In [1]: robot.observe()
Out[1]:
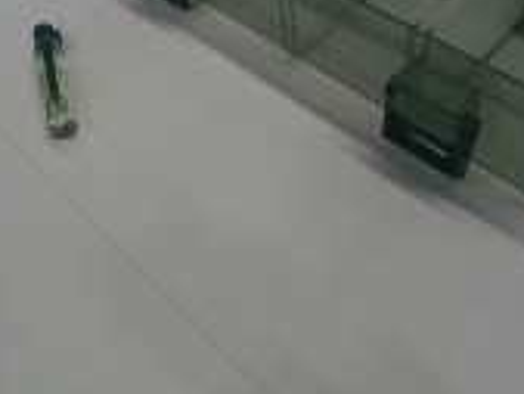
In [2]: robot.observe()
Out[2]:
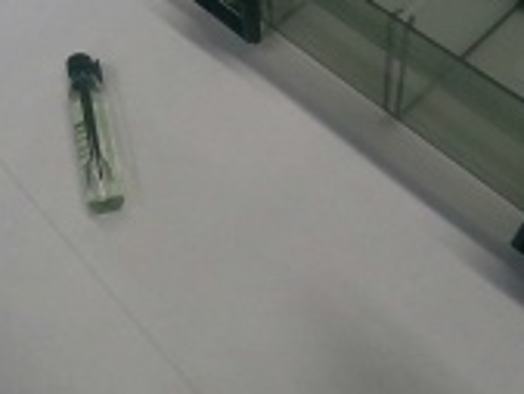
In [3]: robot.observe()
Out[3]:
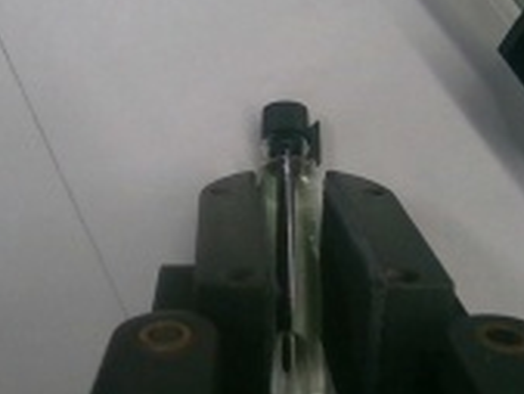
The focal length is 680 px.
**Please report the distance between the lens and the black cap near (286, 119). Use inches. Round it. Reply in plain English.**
The black cap near (286, 119) sits 4 in from the camera.

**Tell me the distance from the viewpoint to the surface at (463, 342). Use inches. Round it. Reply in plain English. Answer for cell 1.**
The surface at (463, 342) lies at roughly 7 in from the camera.

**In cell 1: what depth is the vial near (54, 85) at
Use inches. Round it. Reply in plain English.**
Seen from the camera, the vial near (54, 85) lies at a depth of 9 in.

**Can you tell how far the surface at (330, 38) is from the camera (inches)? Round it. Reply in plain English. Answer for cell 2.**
Seen from the camera, the surface at (330, 38) lies at a depth of 7 in.

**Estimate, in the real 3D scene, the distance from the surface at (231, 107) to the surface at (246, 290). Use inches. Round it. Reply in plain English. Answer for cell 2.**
The straight-line distance between the surface at (231, 107) and the surface at (246, 290) is 2 in.

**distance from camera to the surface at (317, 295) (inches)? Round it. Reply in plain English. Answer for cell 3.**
From the look of it, the surface at (317, 295) is 4 in from the camera.

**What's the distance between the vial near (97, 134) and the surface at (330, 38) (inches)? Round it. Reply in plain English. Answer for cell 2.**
The distance from the vial near (97, 134) to the surface at (330, 38) is 3 in.

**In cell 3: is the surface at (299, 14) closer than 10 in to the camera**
Yes

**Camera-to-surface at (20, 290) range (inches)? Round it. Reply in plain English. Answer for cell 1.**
The distance from the camera to the surface at (20, 290) is 8 in.

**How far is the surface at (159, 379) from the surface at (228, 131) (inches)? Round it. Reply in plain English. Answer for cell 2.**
distance from the surface at (159, 379) to the surface at (228, 131) is roughly 3 in

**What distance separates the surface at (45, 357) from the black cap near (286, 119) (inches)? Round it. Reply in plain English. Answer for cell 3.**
Straight-line distance, the surface at (45, 357) to the black cap near (286, 119): 2 in.

